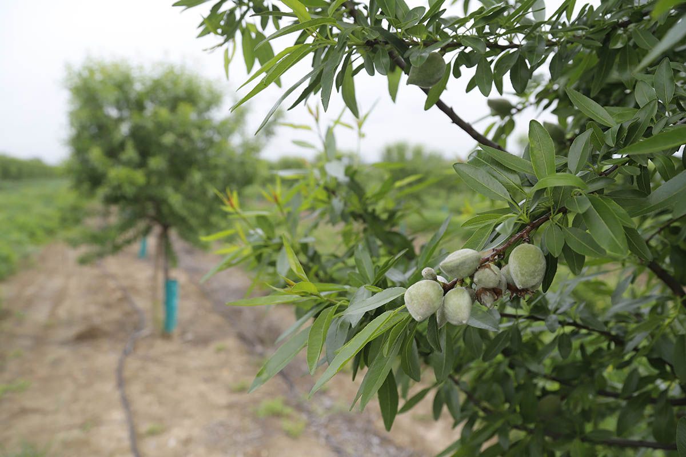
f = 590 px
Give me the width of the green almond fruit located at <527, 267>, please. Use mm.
Approx. 28mm.
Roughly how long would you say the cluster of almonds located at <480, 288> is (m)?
Approx. 0.111m.
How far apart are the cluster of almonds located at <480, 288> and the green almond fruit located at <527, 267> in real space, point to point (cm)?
Approx. 3.8cm.
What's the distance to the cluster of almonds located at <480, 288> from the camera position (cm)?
Approx. 45.2cm.
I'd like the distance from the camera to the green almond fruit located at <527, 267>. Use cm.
Approx. 44.6cm.
